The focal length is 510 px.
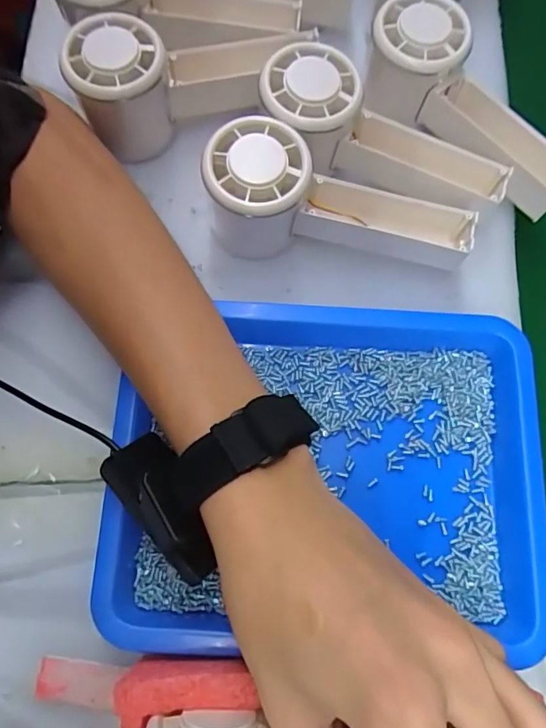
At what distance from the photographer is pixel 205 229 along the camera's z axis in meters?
0.321

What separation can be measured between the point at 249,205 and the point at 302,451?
0.426ft

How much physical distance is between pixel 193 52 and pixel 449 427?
0.265 meters

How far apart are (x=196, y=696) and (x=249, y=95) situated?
0.318m

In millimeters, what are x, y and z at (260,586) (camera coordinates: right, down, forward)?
(-5, 79, 179)

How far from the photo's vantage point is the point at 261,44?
31.3cm

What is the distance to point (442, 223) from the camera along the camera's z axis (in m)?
0.299

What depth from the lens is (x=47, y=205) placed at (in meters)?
0.249

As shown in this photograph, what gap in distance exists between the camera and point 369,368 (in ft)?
0.970

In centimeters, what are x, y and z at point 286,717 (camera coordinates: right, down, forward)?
(0.5, 12.5, 17.7)

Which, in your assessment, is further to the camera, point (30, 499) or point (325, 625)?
point (30, 499)

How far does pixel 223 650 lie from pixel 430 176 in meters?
0.278

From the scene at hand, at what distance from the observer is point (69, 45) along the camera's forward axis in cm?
28.4

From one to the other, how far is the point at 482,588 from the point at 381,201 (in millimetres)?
216

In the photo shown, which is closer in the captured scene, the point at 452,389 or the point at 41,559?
the point at 41,559

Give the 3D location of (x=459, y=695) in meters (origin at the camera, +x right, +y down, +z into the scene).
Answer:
(0.058, 0.103, 0.156)

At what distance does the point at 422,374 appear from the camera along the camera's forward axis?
293 millimetres

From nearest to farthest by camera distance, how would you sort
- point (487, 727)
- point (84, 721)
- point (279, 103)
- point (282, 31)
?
1. point (487, 727)
2. point (84, 721)
3. point (279, 103)
4. point (282, 31)

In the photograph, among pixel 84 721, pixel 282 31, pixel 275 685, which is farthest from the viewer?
pixel 282 31

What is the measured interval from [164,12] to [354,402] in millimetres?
262

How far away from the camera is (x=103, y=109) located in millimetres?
288

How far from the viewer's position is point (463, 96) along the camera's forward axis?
1.053 ft

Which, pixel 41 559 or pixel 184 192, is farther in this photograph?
pixel 184 192
